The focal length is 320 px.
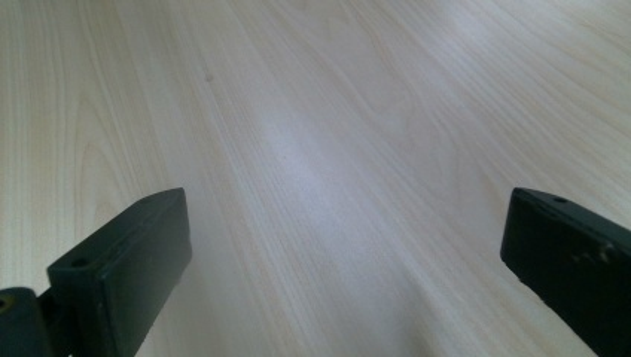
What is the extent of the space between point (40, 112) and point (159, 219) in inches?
7.81

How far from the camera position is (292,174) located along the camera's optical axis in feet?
0.575

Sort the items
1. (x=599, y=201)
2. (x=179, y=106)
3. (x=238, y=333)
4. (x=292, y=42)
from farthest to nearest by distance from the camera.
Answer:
(x=292, y=42)
(x=179, y=106)
(x=599, y=201)
(x=238, y=333)

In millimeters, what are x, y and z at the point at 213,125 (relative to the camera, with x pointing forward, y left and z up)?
(194, 61, 31)

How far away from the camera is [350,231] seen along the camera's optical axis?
0.521 ft

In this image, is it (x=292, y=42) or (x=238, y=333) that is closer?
(x=238, y=333)

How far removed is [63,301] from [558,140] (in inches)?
8.80

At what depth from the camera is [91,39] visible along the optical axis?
9.35 inches

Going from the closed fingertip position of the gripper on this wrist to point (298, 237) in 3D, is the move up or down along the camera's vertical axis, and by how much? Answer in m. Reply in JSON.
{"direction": "down", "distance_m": 0.022}

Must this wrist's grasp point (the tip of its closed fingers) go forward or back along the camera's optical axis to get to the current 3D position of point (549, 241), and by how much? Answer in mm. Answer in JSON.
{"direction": "back", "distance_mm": 36}

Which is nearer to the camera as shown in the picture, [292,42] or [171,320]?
[171,320]

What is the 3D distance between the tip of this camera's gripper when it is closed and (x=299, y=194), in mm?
60

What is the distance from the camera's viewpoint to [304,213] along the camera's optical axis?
0.164 meters

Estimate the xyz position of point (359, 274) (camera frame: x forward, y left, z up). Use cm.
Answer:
(14.8, -2.0, -4.4)

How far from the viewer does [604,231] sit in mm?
66

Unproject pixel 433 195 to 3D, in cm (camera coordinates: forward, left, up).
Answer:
(16.7, -6.1, -0.9)

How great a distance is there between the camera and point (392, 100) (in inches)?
7.82

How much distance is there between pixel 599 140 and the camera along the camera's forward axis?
180 mm

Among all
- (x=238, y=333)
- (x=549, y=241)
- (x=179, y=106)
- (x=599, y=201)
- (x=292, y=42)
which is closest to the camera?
(x=549, y=241)

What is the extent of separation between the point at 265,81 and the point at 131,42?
0.110 meters

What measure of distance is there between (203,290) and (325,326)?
2.26 inches

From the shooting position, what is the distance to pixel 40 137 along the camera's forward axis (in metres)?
0.195

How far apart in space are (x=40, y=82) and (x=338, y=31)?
0.207 metres

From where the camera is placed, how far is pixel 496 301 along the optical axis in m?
0.141

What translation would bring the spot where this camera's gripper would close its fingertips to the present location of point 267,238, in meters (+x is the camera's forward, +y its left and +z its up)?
(0.046, 0.032, -0.023)

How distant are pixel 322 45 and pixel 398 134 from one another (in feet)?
0.293

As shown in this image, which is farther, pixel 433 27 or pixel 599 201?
pixel 433 27
